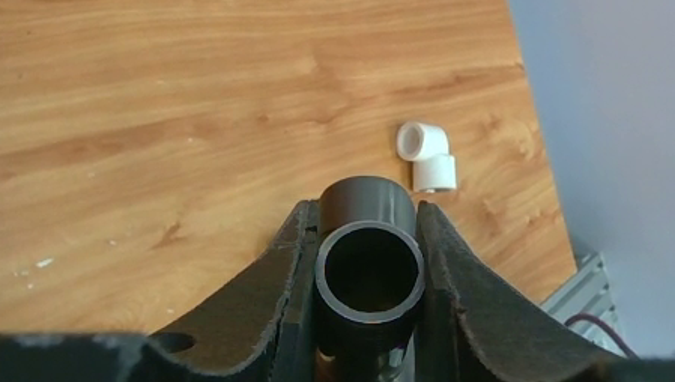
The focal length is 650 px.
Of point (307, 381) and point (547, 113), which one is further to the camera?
point (547, 113)

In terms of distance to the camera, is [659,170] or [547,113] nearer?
[659,170]

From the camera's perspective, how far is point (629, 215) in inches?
30.58

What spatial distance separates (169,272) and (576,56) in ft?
1.896

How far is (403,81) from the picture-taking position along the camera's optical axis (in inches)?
23.11

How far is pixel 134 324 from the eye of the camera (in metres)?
0.382

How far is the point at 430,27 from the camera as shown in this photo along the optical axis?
627 millimetres

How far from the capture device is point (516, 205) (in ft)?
2.292

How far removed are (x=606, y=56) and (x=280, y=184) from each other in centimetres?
47.9

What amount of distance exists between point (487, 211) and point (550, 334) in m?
0.592

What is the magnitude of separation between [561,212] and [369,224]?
698 mm

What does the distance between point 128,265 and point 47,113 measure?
3.77 inches

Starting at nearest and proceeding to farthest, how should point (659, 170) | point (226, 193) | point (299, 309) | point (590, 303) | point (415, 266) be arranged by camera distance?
point (299, 309), point (415, 266), point (226, 193), point (659, 170), point (590, 303)

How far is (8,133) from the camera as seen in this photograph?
1.132 ft

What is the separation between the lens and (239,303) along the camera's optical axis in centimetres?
9.0

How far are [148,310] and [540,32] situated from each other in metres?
0.606

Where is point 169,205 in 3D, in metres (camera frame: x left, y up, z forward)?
(0.102, -0.008, 0.406)

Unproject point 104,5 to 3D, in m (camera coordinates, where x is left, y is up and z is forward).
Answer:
(0.140, 0.112, 0.390)

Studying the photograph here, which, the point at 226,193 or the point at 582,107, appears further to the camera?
the point at 582,107

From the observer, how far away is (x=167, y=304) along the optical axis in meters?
0.398

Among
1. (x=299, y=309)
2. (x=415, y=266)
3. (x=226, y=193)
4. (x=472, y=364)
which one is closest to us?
(x=472, y=364)

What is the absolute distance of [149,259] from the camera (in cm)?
39.3

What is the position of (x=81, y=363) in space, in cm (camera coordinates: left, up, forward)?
(1.3, -0.9, 3.5)
